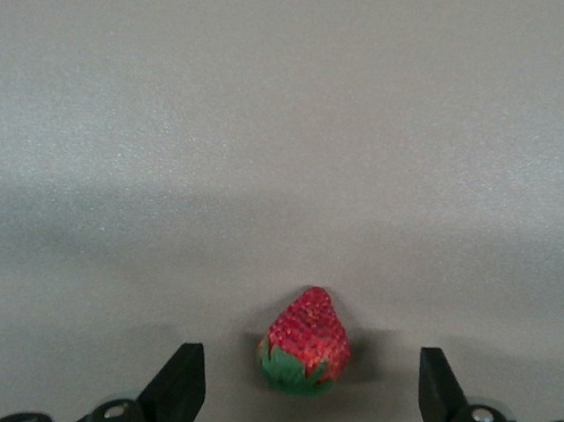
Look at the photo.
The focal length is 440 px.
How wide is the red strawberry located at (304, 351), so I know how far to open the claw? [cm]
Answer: 3.2 centimeters
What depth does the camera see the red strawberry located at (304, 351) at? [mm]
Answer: 143 millimeters
